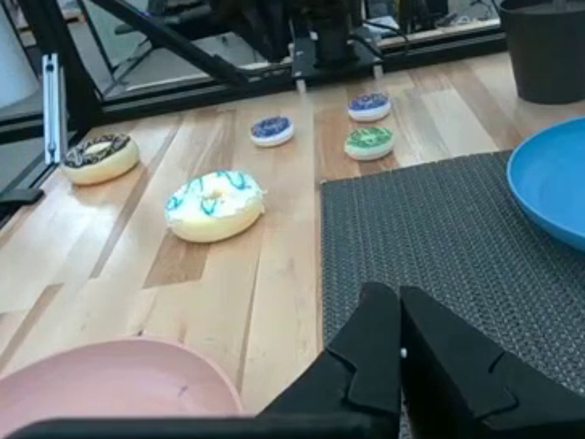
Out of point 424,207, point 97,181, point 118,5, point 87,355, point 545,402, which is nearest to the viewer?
point 545,402

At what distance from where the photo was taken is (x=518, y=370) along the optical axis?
67 millimetres

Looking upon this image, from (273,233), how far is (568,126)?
0.26 m

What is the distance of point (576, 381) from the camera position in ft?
0.83

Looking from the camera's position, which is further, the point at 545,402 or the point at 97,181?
the point at 97,181

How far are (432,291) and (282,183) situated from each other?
217 mm

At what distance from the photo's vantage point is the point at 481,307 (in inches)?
12.32

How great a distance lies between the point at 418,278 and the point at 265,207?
0.17m

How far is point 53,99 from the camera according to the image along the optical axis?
2.377ft

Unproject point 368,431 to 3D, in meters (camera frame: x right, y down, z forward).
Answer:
(0.005, 0.014, 0.036)

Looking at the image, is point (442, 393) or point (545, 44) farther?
point (545, 44)

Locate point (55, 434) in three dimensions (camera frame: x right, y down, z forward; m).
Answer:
(-0.016, 0.015, 0.038)

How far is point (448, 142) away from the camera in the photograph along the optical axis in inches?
20.03

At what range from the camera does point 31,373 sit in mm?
316

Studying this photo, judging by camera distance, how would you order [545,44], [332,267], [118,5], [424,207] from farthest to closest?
[118,5]
[545,44]
[424,207]
[332,267]

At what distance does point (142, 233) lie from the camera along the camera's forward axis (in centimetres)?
48.3

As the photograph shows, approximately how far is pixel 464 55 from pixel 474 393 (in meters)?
0.74

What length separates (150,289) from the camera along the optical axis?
40.6cm

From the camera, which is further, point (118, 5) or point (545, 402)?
point (118, 5)

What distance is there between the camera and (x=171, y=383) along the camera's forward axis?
0.30 meters

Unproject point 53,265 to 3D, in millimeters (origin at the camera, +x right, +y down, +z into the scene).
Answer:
(-201, 39, 469)

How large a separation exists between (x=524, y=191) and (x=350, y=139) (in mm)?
195

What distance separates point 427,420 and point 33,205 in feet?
1.95
